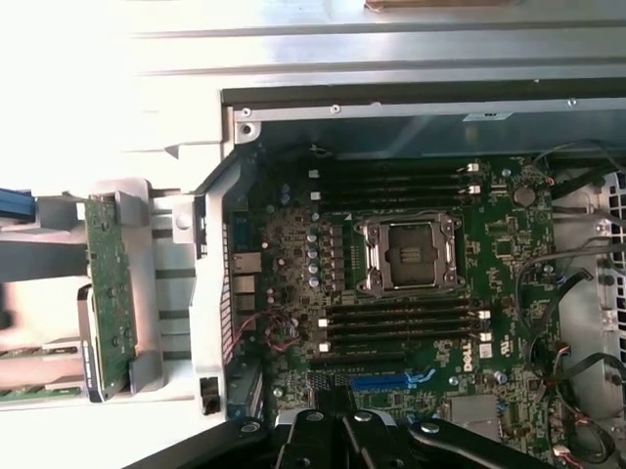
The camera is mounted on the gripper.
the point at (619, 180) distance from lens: 37 centimeters
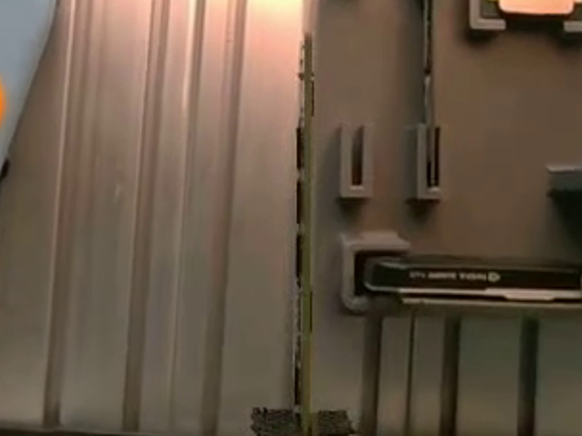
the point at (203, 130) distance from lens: 38 centimeters
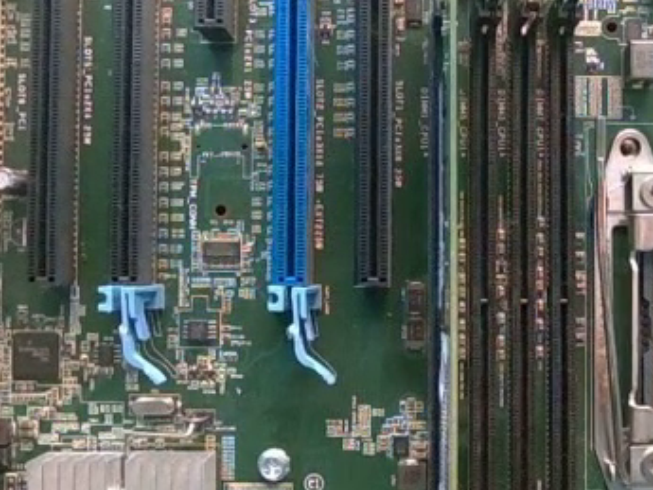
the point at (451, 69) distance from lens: 18 centimeters
